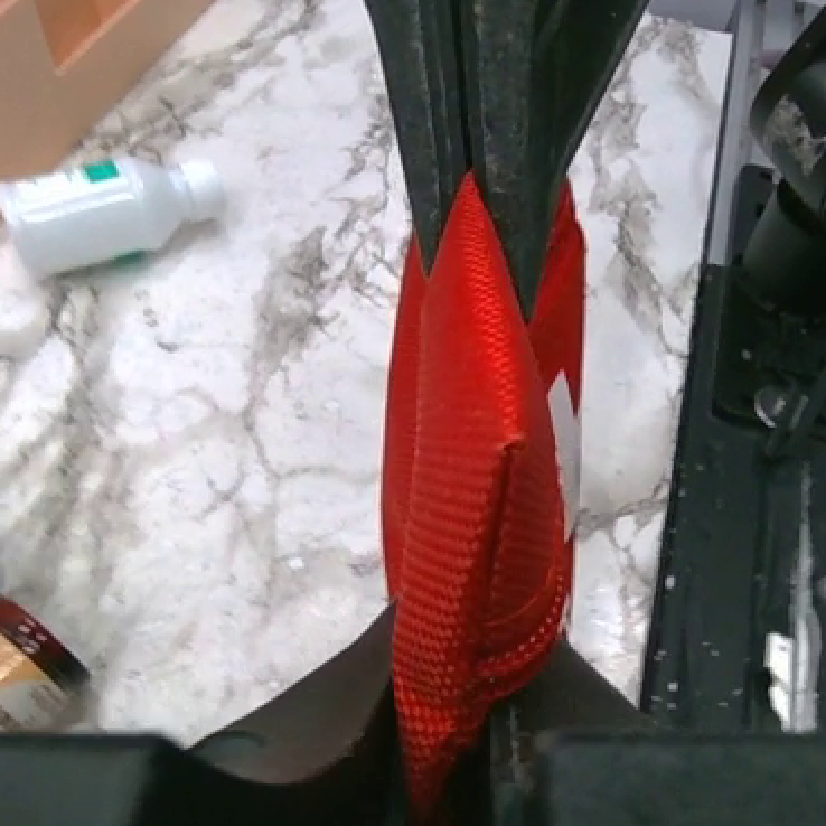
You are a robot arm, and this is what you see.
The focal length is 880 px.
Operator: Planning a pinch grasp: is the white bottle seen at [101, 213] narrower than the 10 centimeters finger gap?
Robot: Yes.
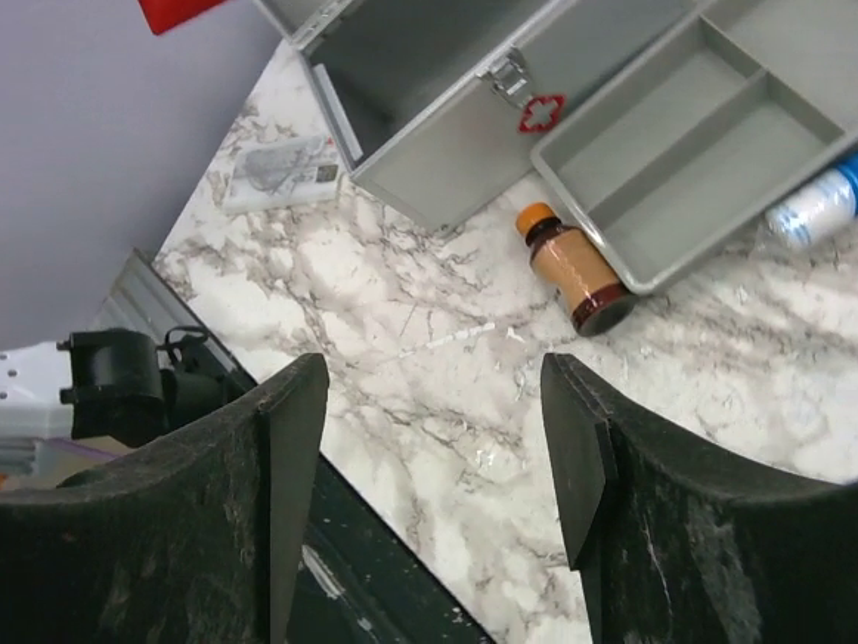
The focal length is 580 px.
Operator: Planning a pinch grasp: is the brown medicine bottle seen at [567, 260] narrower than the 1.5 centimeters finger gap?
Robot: No.
